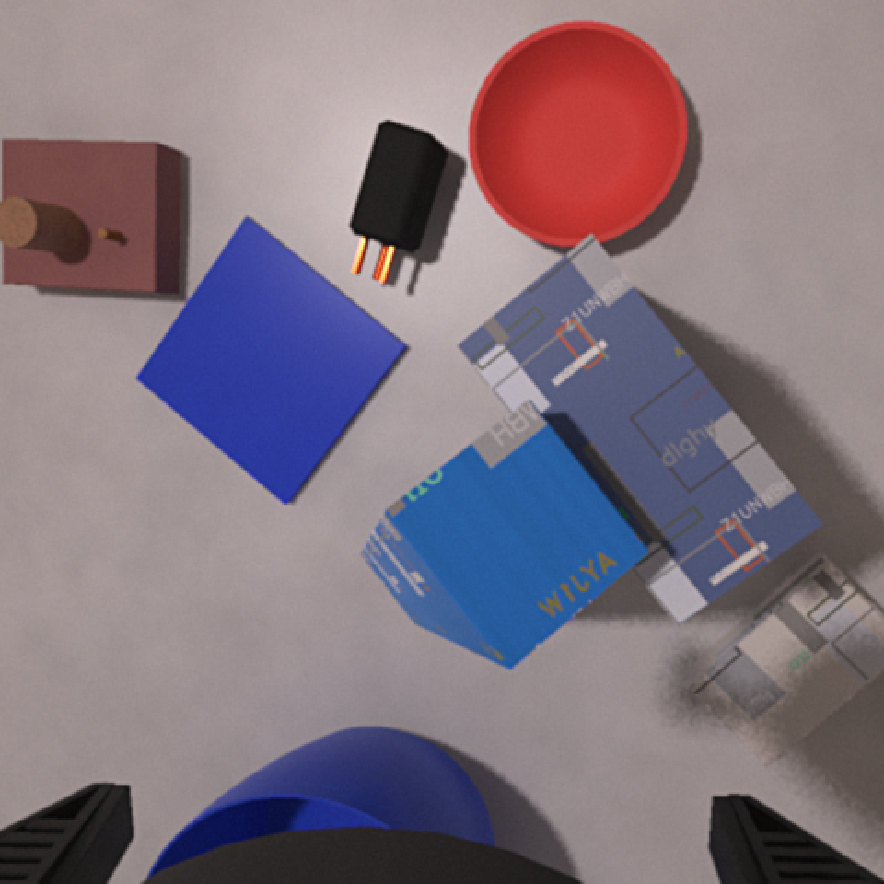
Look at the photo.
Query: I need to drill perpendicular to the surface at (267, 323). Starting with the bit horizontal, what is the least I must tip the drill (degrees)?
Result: about 90 degrees
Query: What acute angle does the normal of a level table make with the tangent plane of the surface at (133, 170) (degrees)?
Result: about 90 degrees
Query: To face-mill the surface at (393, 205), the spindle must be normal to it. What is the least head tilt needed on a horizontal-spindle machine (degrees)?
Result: about 89 degrees
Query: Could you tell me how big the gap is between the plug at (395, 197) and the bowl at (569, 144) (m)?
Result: about 0.013 meters
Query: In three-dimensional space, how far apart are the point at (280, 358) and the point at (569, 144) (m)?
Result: about 0.159 meters
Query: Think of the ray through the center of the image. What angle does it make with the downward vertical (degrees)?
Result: about 15 degrees
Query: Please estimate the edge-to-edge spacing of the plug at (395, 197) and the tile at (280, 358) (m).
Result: about 0.016 meters
